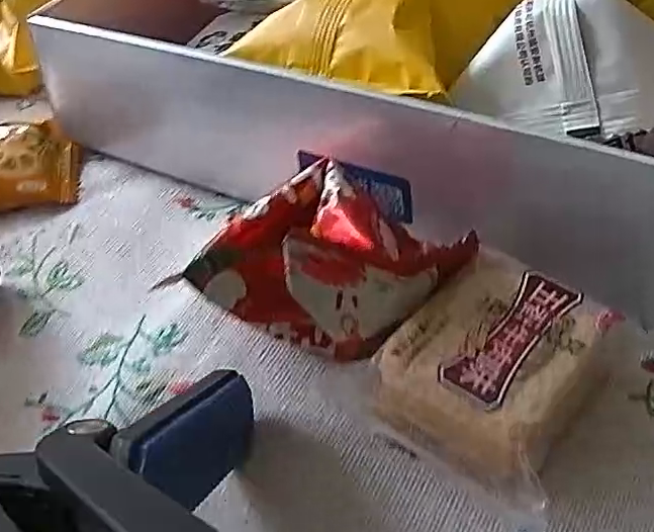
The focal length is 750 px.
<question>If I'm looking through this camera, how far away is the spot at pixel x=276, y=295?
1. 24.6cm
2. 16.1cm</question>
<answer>2</answer>
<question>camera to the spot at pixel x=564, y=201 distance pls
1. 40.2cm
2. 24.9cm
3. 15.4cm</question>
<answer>3</answer>
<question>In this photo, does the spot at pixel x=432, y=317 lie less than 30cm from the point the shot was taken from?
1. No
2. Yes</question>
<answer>2</answer>
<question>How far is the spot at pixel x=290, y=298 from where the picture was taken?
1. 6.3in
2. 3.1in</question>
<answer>1</answer>
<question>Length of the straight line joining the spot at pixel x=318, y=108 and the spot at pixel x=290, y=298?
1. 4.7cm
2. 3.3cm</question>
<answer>1</answer>
